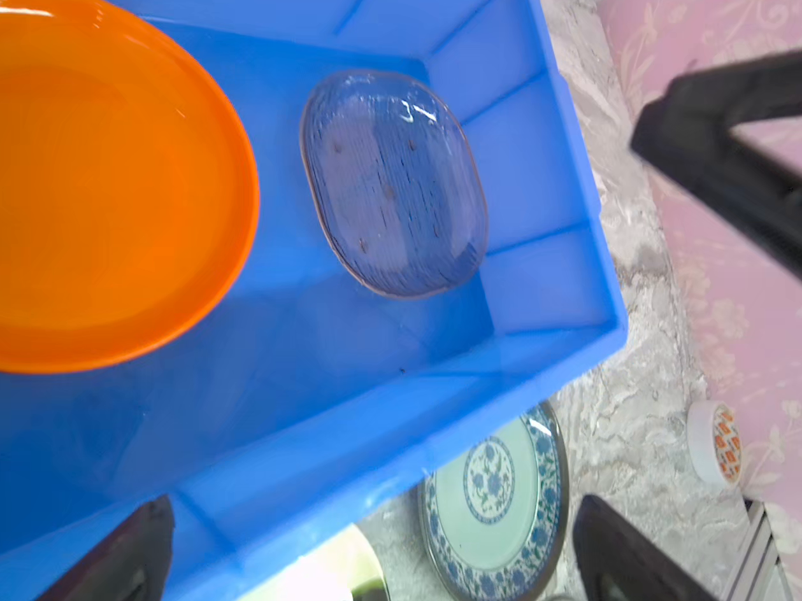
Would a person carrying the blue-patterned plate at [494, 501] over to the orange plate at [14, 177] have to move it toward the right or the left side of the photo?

left

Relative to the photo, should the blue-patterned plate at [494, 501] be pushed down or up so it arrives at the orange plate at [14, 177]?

up

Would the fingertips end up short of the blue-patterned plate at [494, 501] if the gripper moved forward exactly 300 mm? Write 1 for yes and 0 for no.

0

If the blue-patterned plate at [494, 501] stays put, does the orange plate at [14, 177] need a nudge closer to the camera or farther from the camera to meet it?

farther

